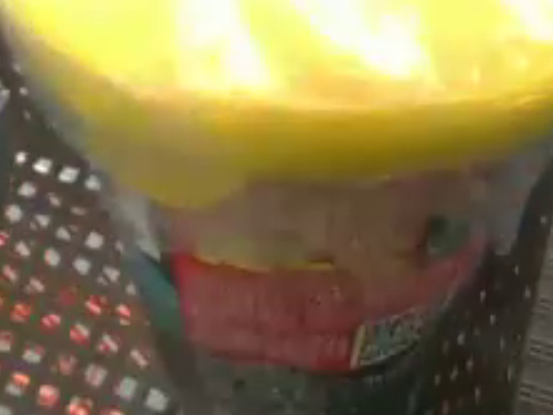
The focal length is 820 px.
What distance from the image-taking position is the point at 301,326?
98 millimetres

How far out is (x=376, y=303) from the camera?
0.096 m

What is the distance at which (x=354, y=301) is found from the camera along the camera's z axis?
9.4cm

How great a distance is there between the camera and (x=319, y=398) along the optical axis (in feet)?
0.408

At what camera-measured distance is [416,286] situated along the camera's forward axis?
96mm

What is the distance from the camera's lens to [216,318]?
0.101m

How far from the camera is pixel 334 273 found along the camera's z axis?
0.087 meters
